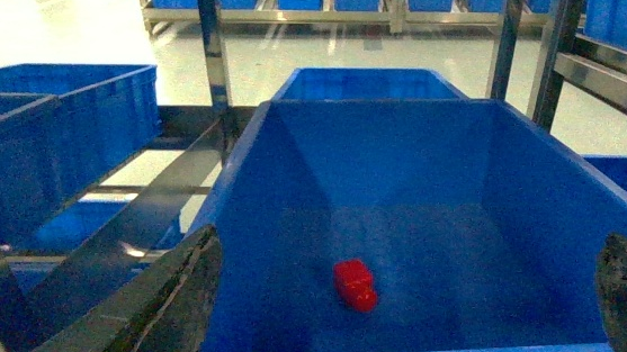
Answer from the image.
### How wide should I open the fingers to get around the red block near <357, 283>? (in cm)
about 4.5 cm

